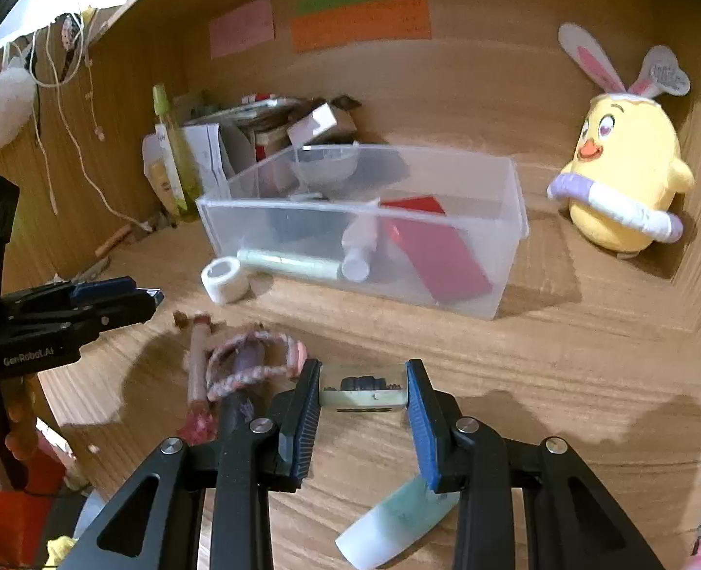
How far off is the surface at 492,263 from whoever took this picture? Tell me briefly. -> In camera coordinates, the surface at 492,263 has a depth of 0.168 meters.
How far off is the surface at 390,343 from whoever took this picture? Tell me briefly. -> In camera coordinates, the surface at 390,343 has a depth of 0.192 meters.
How far off is the surface at 510,170 from whoever took this picture? Tell me briefly. -> In camera coordinates, the surface at 510,170 has a depth of 0.233 meters.
